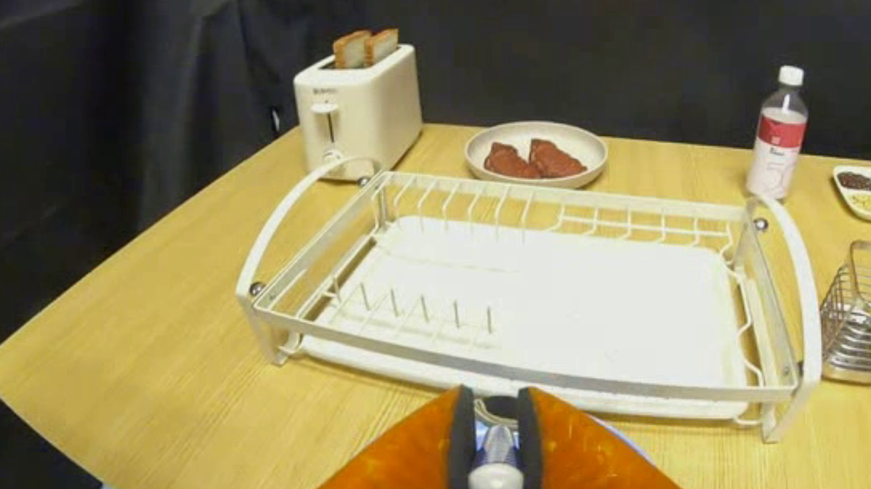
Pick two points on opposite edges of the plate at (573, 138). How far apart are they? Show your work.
True size: about 19.9 cm
Opposite edges: (465, 148), (606, 158)
Size in the image = sqrt((606 - 465)^2 + (158 - 148)^2) = 141 px
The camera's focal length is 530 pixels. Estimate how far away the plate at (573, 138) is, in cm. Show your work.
Distance from the camera = focal length * true size / size in the image = 530 * 19.9 / 141 = 74.8 cm
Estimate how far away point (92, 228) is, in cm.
71.6
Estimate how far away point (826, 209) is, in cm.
58.4
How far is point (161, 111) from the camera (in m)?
0.79
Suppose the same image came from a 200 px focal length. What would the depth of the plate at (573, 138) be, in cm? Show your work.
Distance from the camera = focal length * true size / size in the image = 200 * 19.9 / 141 = 28.2 cm
